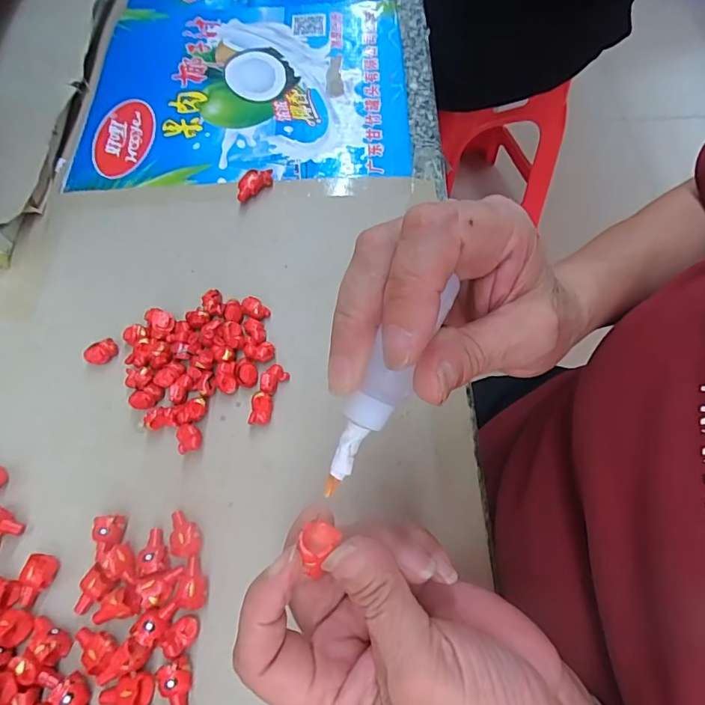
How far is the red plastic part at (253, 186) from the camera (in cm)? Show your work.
Endpoints: (237, 195), (272, 172)
Actual span ≈ 3.5 cm
Span in pixels = √((272 − 237)² + (195 − 172)²) = 42 px
Focal length ≈ 480 px
Distance from the camera = focal length × actual span / span in pixels = 480 × 3.5 / 42 = 40.0 cm
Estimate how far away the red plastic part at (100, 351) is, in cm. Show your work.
Endpoints: (85, 361), (116, 344)
Actual span ≈ 2.5 cm
Span in pixels = √((116 − 85)² + (361 − 344)²) = 35 px
Distance from the camera = focal length × actual span / span in pixels = 480 × 2.5 / 35 = 34.3 cm
